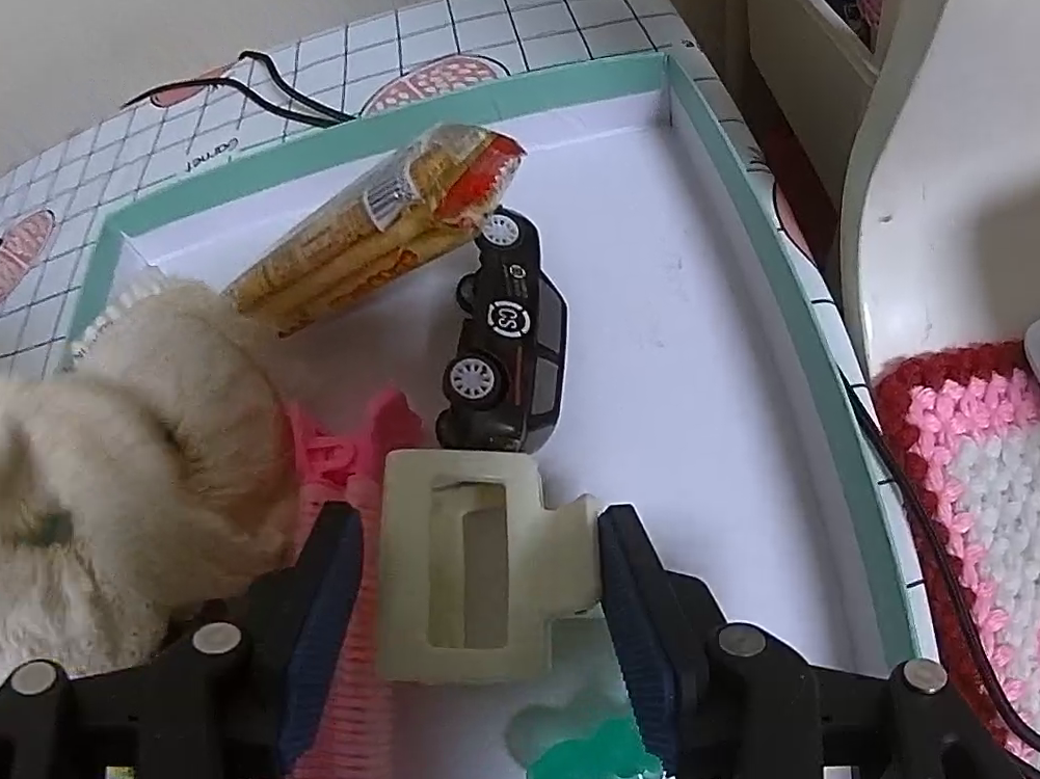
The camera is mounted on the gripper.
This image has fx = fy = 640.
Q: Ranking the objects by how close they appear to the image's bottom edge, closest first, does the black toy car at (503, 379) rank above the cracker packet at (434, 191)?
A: Yes.
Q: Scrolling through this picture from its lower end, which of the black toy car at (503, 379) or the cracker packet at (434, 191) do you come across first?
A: The black toy car.
